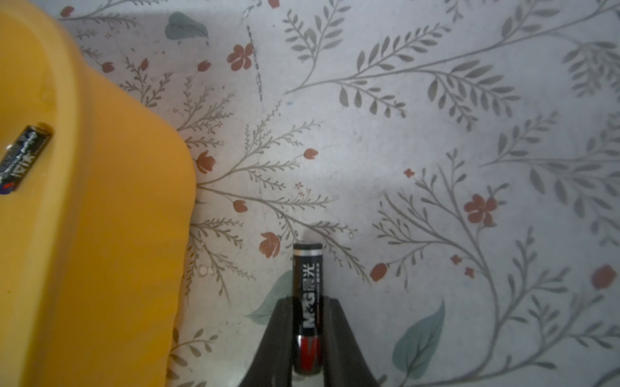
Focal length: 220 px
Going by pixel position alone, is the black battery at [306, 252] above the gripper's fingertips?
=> Yes.
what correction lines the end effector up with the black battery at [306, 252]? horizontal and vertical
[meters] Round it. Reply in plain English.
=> The move is 0.00 m to the left and 0.03 m up.
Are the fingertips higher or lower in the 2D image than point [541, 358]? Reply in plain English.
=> The fingertips are higher in the 2D image.
